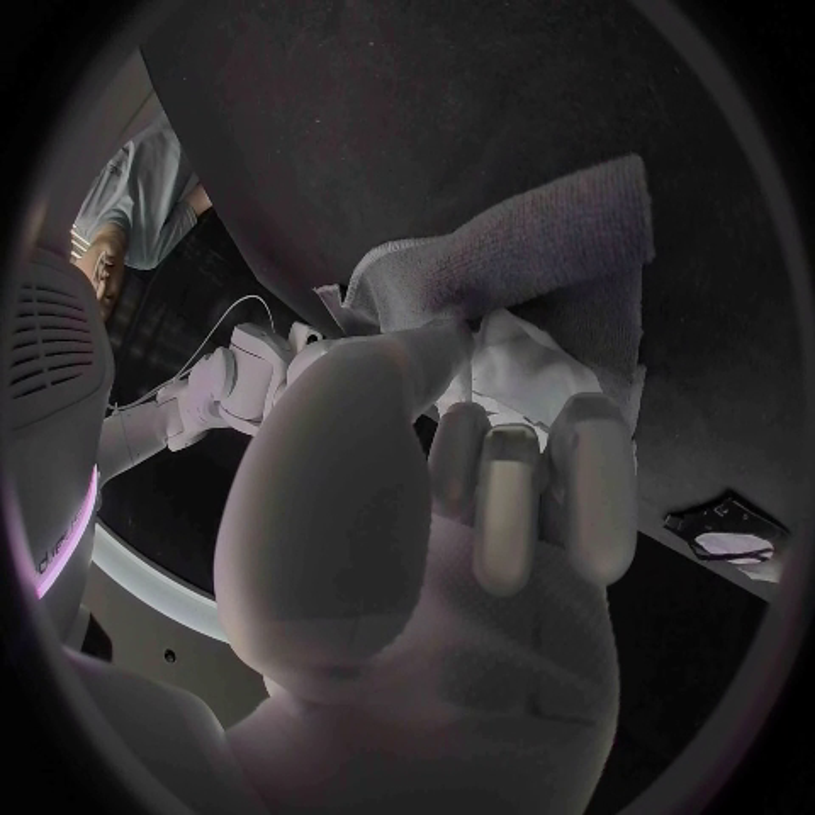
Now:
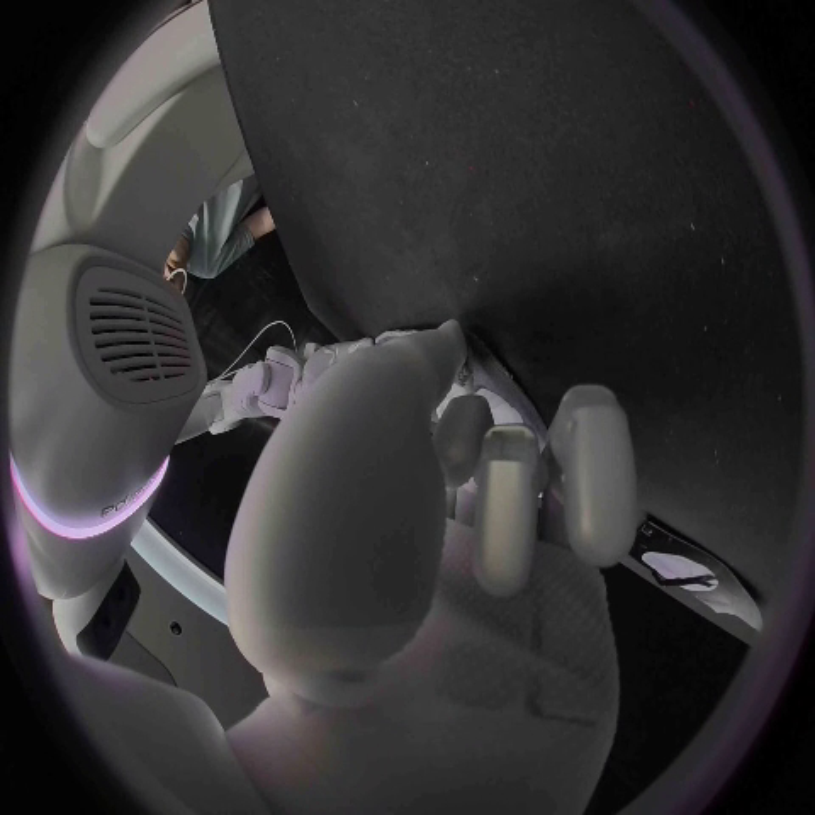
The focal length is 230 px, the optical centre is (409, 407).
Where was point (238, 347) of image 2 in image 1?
[192, 341]
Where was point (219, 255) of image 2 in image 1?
[159, 239]
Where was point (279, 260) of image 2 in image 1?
[230, 238]
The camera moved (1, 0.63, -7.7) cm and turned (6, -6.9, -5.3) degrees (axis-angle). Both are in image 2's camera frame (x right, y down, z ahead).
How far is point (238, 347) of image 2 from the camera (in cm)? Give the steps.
In image 1: (192, 341)
Lens distortion: too large to triangulate
Depth: about 99.0 cm
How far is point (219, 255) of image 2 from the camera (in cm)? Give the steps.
In image 1: (159, 239)
Lens distortion: too large to triangulate
Depth: about 50.8 cm
